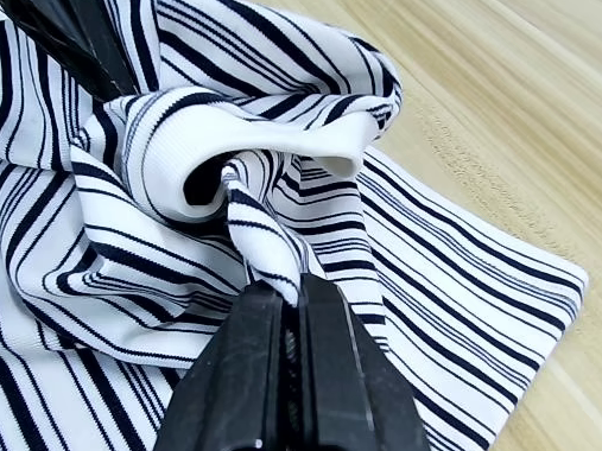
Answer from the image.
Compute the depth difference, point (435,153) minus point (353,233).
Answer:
Close to 5.1 cm.
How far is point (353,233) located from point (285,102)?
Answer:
I'd say 5.3 cm.
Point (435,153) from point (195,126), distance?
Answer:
Around 13.6 cm.
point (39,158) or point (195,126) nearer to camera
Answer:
The closer one is point (195,126).
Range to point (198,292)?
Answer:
Looks like 10.4 cm.
